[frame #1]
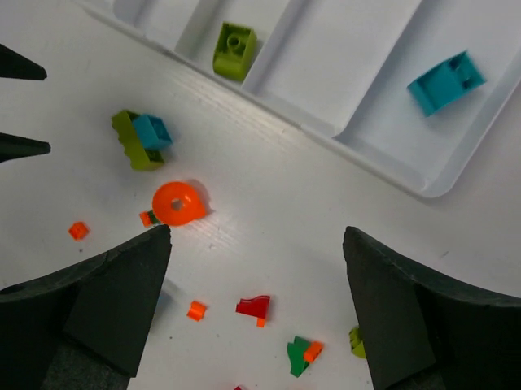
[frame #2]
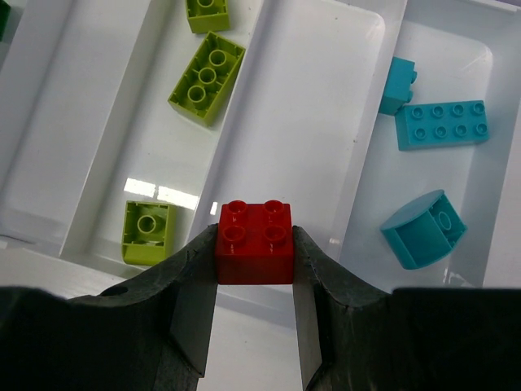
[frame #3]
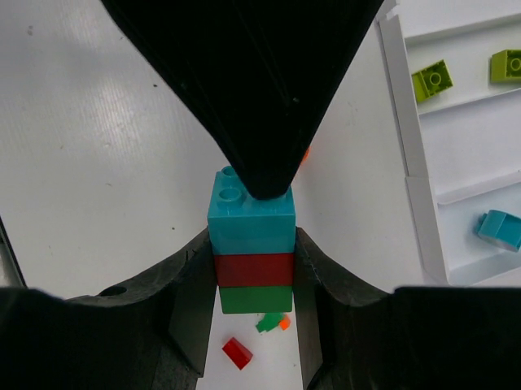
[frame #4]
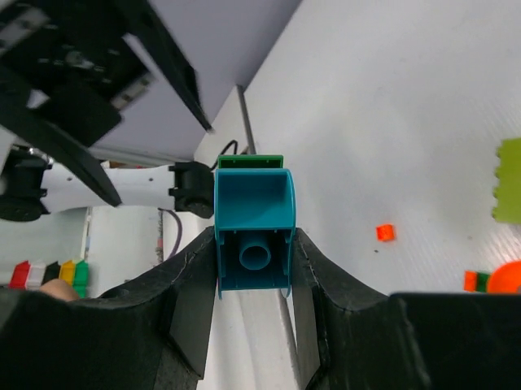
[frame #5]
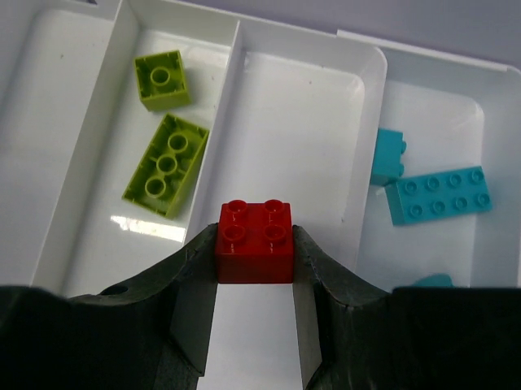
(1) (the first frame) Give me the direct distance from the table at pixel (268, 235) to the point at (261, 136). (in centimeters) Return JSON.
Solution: {"answer_cm": 10.3}
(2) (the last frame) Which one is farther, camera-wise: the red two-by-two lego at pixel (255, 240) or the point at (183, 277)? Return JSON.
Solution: {"answer": "red two-by-two lego at pixel (255, 240)"}
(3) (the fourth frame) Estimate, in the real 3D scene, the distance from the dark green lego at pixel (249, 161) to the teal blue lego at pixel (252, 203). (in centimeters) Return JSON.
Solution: {"answer_cm": 2.6}
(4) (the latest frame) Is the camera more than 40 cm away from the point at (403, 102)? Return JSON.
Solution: {"answer": false}
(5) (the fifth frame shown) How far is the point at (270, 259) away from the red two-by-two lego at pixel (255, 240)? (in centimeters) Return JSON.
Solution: {"answer_cm": 1.0}
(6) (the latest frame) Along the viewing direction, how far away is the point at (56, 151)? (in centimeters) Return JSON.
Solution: {"answer_cm": 22.5}
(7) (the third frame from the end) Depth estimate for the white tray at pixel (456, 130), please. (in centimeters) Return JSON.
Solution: {"answer_cm": 38.0}
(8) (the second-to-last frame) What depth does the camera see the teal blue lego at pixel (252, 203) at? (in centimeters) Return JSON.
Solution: {"answer_cm": 14.2}
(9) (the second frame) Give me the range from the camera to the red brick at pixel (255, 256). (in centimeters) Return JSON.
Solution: {"answer_cm": 12.3}
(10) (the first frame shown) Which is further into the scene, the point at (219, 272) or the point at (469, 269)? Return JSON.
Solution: {"answer": "point at (219, 272)"}
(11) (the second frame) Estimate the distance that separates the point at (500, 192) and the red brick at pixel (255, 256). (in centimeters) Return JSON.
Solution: {"answer_cm": 19.7}
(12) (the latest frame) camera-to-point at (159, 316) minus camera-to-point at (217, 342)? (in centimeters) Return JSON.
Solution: {"answer_cm": -14.4}
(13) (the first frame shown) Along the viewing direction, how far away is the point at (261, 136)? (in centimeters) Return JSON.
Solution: {"answer_cm": 33.5}
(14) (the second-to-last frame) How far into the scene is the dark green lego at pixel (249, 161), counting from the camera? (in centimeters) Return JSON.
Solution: {"answer_cm": 15.8}
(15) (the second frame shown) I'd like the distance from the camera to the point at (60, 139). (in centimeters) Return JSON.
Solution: {"answer_cm": 25.4}
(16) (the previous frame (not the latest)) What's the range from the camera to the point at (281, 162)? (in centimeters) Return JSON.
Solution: {"answer_cm": 16.2}
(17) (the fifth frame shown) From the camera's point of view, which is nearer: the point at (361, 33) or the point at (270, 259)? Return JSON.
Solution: {"answer": "point at (270, 259)"}
